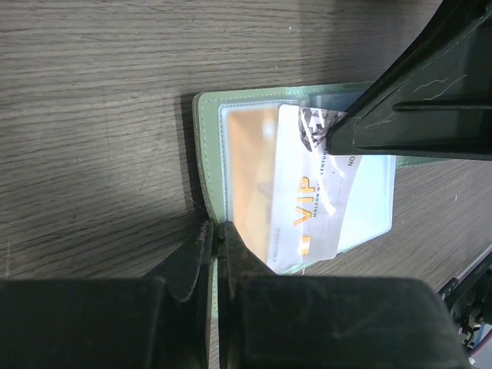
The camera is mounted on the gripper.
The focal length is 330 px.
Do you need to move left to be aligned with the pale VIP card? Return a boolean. false
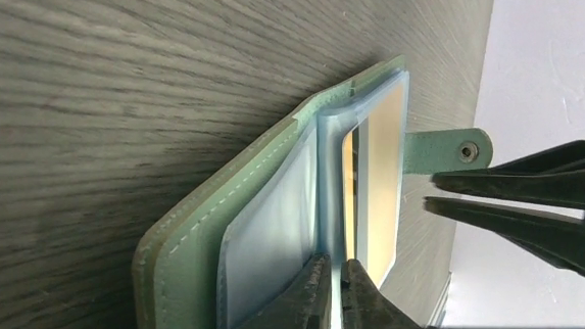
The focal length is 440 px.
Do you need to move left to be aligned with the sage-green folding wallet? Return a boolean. true
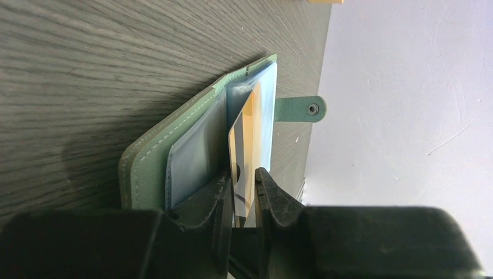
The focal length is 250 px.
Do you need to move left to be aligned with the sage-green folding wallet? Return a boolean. true
